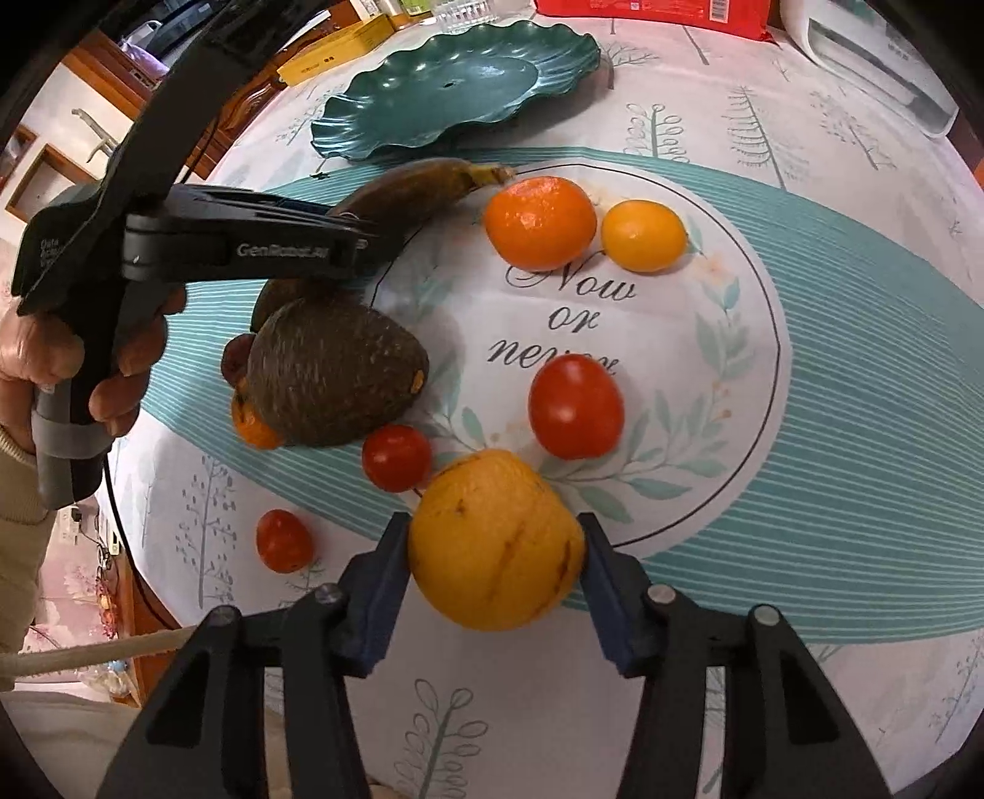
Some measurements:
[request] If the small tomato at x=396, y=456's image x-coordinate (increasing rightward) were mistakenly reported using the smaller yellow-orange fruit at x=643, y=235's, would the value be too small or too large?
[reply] Too large.
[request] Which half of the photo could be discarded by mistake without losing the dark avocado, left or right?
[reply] Right.
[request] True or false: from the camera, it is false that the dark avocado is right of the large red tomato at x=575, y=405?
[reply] True.
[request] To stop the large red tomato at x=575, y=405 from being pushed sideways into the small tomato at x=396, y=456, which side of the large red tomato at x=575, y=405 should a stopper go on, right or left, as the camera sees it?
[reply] Left.
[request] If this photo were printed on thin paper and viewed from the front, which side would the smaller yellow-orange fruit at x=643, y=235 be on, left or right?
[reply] Right.
